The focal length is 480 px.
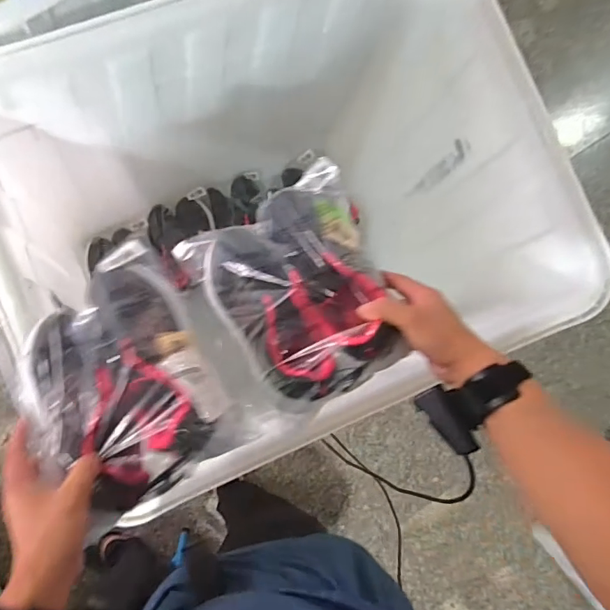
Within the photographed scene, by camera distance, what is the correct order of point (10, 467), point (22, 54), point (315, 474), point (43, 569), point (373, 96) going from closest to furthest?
point (43, 569), point (10, 467), point (22, 54), point (373, 96), point (315, 474)

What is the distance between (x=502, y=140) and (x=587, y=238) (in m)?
0.227

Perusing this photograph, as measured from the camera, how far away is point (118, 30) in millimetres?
755

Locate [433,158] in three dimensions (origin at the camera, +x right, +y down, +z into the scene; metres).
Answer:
(0.266, -0.314, 1.135)

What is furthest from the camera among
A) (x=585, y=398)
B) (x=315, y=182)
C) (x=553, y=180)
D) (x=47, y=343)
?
(x=585, y=398)

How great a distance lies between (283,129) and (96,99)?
53.3cm

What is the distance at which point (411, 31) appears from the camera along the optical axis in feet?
3.361

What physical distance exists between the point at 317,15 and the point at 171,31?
0.285 m

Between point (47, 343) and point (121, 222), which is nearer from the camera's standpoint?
point (47, 343)

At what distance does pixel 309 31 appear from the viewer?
97.6 centimetres

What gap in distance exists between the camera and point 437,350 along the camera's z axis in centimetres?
48.3

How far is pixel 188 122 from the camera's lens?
105.9 cm

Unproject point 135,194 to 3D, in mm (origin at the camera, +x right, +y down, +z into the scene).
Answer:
(-443, -278, 1198)

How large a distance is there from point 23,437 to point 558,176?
2.922ft

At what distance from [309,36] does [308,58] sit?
6.7cm

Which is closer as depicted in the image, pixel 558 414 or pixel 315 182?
pixel 558 414

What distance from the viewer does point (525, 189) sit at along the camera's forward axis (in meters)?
0.943

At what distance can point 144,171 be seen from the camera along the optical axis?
114.9cm

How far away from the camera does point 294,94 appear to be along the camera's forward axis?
1.167m

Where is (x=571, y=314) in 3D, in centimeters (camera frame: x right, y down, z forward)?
(44.5, 2.3, 89.5)

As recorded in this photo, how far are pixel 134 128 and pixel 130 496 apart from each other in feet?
2.617

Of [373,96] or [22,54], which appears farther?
[373,96]

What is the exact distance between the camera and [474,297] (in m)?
1.136
